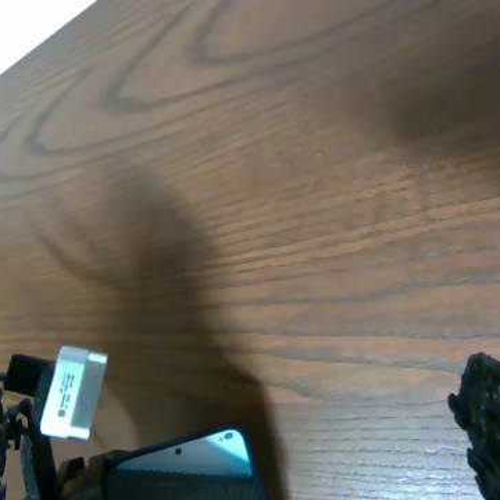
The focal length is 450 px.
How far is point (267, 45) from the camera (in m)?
0.30
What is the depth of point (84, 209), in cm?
38.3
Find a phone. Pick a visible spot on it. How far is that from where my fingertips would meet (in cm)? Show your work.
Where the fingertips would meet: at (214, 413), depth ≈ 9.5 cm
Phone: at (196, 467), depth ≈ 24.1 cm
Ahead = object depth - fingertip depth = 24.1 - 9.5 = 14.6 cm
Right of the fingertips ≈ -1.0 cm
Down from the fingertips ≈ 8.3 cm
Distance = √(ahead² + right² + down²) = √(14.6² + (-1.0)² + 8.3²) = 16.8 cm
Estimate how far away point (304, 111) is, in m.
0.27
